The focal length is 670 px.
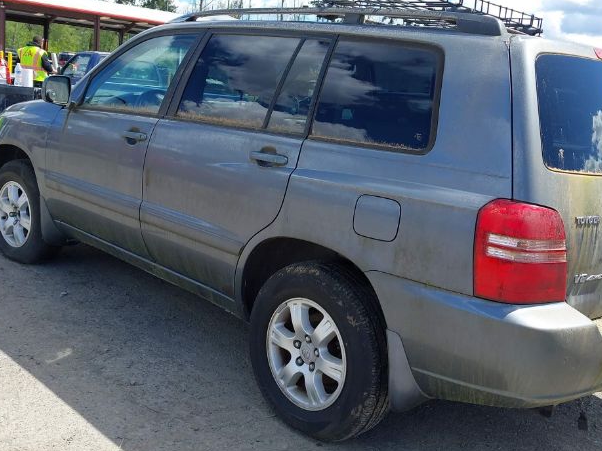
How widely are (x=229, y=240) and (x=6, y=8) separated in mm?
18945

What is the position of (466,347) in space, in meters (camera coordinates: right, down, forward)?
(0.63, 0.46, 2.57)

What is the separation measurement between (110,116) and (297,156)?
5.69ft

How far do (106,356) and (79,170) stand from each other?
134cm

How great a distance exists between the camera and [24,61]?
14.7m

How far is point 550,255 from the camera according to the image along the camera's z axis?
250cm

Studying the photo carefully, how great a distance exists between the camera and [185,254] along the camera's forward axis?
3.78 metres

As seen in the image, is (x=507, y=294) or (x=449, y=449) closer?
(x=507, y=294)

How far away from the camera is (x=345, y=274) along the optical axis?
300 centimetres

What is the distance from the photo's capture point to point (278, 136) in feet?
10.8

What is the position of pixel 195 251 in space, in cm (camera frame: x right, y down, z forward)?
(-57, 14, 369)

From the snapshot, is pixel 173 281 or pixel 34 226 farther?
pixel 34 226

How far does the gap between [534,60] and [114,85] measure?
2.85 m

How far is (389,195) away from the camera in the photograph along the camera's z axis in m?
2.75

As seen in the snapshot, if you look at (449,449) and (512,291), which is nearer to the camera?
(512,291)

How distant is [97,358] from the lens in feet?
12.5

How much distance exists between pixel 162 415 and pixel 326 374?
836 millimetres

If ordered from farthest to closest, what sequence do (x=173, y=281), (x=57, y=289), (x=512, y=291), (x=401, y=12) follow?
(x=57, y=289) → (x=173, y=281) → (x=401, y=12) → (x=512, y=291)

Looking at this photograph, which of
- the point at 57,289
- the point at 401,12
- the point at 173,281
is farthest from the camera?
the point at 57,289

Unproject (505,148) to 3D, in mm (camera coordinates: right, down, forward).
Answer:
(780, -294, 2543)

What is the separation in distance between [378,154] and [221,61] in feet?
4.47

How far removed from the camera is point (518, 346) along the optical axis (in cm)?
246

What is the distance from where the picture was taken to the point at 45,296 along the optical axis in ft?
15.3
